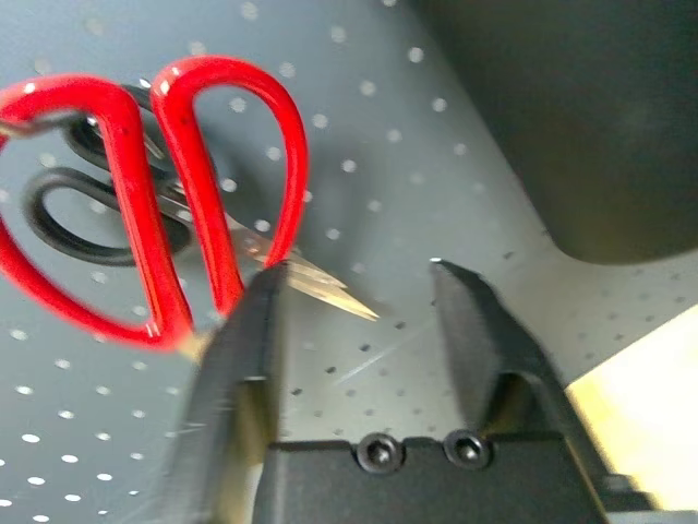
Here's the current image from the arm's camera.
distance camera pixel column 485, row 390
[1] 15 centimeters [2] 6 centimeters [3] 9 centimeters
3
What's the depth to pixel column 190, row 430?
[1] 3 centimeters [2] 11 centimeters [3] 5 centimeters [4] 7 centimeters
4
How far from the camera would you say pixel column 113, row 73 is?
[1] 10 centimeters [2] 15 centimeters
2
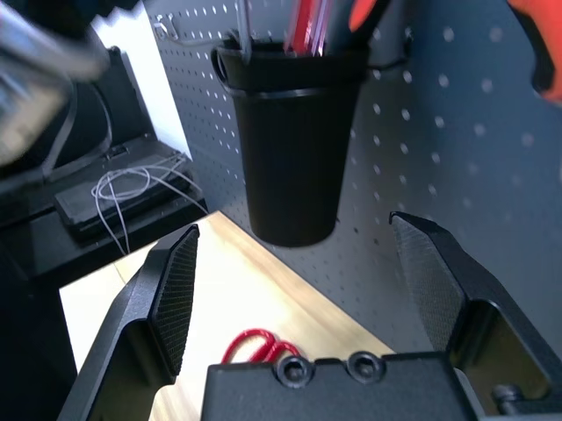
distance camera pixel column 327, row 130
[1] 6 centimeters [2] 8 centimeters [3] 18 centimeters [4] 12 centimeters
3
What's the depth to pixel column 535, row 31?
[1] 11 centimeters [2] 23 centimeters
1
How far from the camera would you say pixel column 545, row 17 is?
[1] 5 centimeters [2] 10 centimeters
2
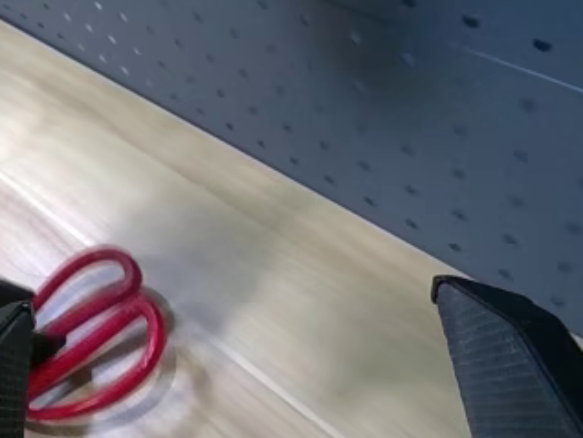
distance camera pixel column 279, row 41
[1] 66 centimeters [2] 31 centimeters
2
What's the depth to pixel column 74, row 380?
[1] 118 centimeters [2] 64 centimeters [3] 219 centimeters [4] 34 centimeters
4
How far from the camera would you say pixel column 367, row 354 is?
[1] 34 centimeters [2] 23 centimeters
1
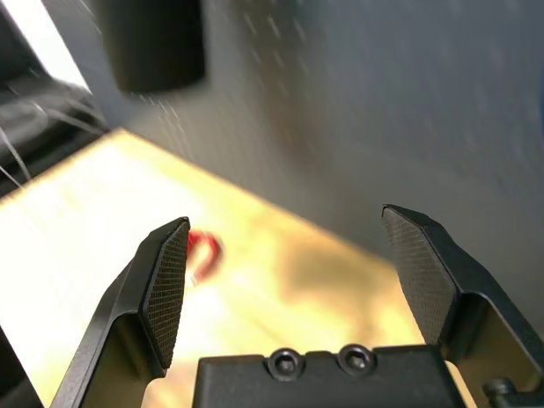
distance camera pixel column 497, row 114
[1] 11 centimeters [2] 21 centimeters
2
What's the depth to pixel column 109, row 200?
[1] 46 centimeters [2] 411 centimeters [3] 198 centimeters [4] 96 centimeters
1
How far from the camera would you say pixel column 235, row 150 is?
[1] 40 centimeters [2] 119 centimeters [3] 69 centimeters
1
